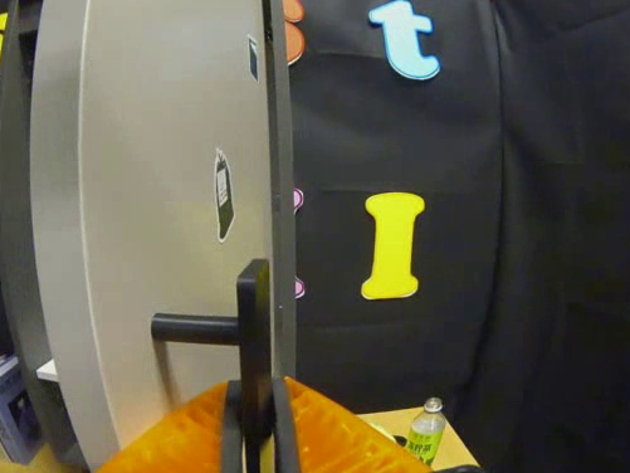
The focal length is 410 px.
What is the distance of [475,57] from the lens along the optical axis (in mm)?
916

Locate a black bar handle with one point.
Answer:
[253,354]

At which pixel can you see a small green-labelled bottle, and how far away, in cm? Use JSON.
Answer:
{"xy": [425, 430], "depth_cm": 54.7}

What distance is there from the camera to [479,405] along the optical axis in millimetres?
990

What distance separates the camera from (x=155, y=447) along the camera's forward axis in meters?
0.09

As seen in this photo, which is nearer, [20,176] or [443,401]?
[20,176]

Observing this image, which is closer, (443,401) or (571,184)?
(571,184)

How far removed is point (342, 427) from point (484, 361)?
106.3 cm

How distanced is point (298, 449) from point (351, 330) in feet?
2.86

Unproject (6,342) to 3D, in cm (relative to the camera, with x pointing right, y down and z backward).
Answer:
(-71.6, 31.3, -75.3)

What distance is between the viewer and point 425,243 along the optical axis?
3.098 feet

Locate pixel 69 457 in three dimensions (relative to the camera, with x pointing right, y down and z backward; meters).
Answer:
(-0.362, 0.414, -0.475)

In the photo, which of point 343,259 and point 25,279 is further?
point 343,259

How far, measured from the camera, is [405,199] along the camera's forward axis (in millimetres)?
922

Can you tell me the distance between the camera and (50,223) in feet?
0.30

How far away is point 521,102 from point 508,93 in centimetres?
6.0

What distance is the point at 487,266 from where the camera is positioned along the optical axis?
0.98 metres

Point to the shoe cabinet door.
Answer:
(142, 154)

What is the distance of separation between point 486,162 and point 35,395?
1065mm

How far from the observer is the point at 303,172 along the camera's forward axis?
2.856 feet
